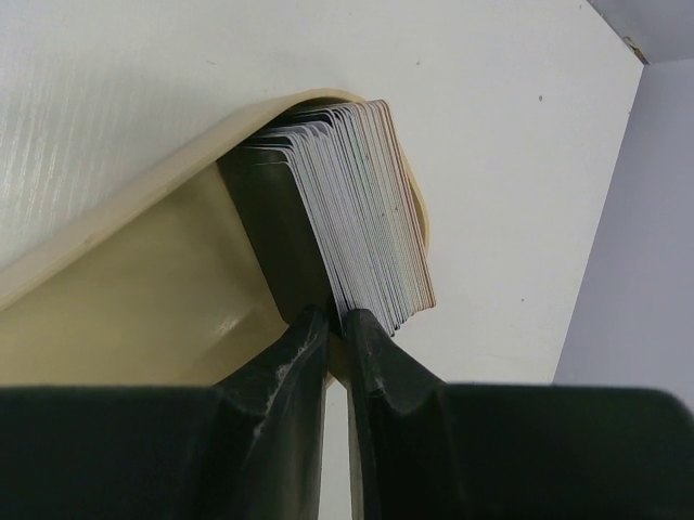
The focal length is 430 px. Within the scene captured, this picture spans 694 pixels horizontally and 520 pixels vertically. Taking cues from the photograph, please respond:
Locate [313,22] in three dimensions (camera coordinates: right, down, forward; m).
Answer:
(-0.013, -0.100, 0.179)

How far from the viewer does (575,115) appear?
0.32 metres

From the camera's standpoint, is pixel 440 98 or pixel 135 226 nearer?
pixel 135 226

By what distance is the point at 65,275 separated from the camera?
0.14m

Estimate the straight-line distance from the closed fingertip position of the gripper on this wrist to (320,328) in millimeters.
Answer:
35

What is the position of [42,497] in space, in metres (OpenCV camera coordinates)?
(-0.020, 0.016, 0.028)

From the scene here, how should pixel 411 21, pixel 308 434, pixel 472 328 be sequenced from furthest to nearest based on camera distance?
1. pixel 472 328
2. pixel 411 21
3. pixel 308 434

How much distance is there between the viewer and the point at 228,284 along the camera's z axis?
180 mm

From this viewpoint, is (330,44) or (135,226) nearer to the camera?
(135,226)

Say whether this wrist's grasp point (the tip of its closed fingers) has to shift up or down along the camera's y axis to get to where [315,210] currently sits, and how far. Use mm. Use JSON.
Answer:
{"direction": "up", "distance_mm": 33}

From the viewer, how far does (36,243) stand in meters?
0.14

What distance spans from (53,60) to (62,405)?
141 mm

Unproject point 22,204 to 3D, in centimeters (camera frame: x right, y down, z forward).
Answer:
(-10.3, -1.7, 13.5)

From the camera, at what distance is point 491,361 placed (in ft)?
1.06

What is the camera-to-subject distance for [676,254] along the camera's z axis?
1.161 feet

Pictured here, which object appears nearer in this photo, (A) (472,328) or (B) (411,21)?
(B) (411,21)

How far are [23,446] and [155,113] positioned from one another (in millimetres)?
145

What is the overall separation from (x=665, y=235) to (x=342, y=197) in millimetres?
357

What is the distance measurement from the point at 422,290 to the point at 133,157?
0.12 meters

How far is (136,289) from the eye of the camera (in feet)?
0.52

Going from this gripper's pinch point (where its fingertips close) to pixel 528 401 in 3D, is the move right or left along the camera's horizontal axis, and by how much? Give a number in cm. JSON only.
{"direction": "right", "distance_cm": 1.6}

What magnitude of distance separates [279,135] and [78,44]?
0.07 metres

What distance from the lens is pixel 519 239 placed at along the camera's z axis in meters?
0.31

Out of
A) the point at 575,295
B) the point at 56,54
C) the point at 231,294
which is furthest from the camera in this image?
the point at 575,295

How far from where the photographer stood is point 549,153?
1.009 feet

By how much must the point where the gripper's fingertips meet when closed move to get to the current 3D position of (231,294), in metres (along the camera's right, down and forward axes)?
(-0.045, -0.003, 0.032)
